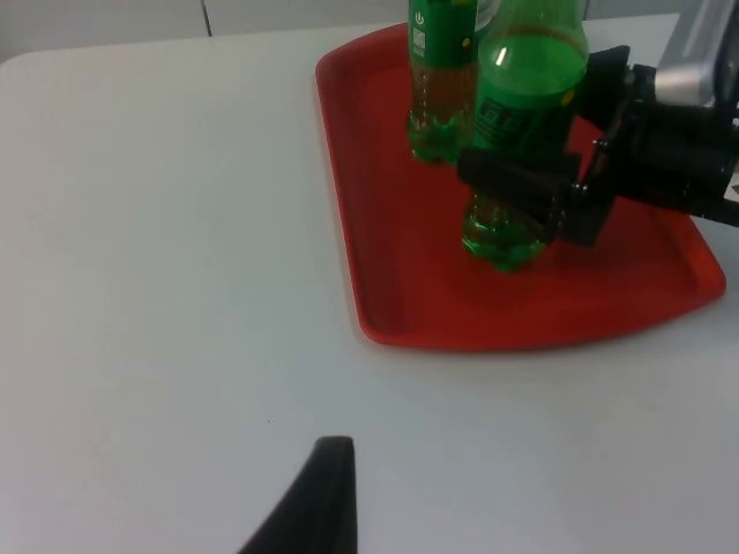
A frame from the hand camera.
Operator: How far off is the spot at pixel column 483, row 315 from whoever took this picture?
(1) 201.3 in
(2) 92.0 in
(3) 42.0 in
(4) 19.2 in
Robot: (4) 19.2 in
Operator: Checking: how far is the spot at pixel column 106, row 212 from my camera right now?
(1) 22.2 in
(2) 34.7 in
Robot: (1) 22.2 in
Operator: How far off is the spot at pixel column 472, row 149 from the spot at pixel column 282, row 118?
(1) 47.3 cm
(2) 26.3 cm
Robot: (2) 26.3 cm
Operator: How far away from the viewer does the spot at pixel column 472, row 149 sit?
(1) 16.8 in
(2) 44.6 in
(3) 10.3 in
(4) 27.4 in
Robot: (1) 16.8 in
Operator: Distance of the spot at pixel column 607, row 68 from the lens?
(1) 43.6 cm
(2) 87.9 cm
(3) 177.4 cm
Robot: (1) 43.6 cm
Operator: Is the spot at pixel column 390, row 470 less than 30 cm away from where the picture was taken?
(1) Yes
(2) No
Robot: (2) No
